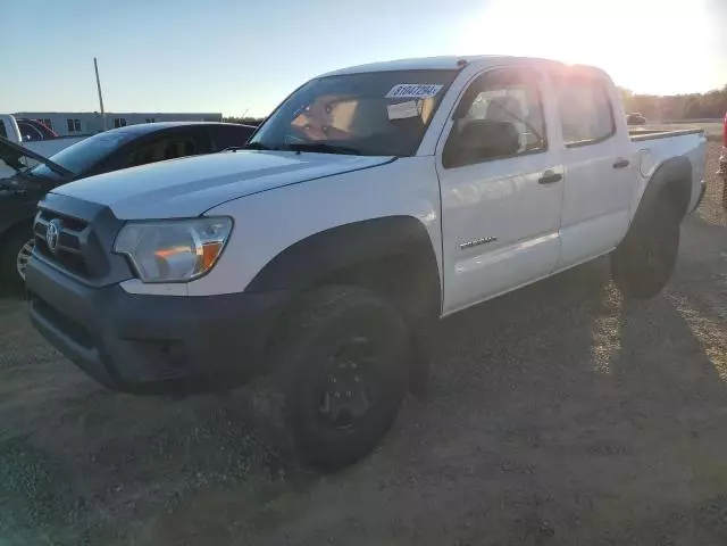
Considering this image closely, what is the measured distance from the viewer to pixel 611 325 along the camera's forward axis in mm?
4902

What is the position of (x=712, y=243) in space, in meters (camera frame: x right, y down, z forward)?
(4.05, -0.34, 7.55)

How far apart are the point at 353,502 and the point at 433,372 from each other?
1433 mm

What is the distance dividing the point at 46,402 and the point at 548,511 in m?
2.82

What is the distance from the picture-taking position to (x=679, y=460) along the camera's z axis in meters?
3.09

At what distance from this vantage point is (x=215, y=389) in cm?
264

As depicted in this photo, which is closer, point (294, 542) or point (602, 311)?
point (294, 542)

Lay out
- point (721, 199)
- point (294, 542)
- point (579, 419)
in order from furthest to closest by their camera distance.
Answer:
1. point (721, 199)
2. point (579, 419)
3. point (294, 542)

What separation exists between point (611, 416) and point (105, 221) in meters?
2.74

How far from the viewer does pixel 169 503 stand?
2.84 m

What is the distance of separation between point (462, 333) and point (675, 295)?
7.09 feet

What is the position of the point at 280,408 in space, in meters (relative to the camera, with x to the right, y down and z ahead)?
(-0.35, 0.57, 2.74)

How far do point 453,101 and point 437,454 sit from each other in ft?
6.02

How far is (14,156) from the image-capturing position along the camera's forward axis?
6184 mm

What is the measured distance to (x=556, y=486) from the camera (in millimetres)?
2895

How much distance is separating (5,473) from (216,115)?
23.4 metres

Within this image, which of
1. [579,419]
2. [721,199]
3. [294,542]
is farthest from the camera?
[721,199]

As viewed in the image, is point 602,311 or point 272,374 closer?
point 272,374

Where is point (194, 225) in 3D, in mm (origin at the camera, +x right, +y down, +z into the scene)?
(-663, -185, 2559)

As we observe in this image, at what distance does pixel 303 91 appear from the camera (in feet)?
14.3

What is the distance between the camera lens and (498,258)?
12.0ft

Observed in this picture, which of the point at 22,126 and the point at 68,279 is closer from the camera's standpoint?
the point at 68,279

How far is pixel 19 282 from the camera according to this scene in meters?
5.60
